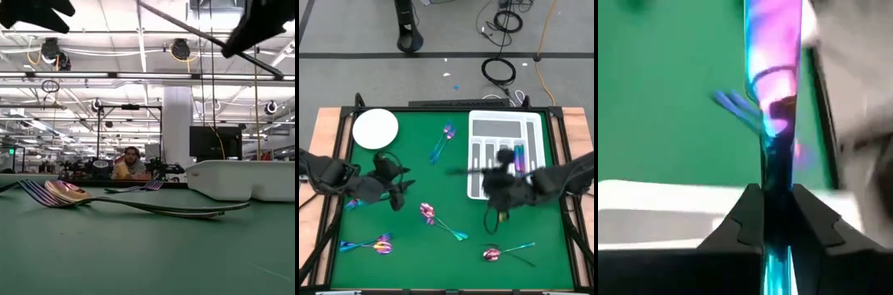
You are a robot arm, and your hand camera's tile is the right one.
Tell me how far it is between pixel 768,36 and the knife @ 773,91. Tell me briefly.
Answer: Just about 0.017 m.
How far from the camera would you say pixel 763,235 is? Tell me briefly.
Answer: Estimated at 0.064 m.
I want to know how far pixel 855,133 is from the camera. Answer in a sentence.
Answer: The depth is 2.428 m.
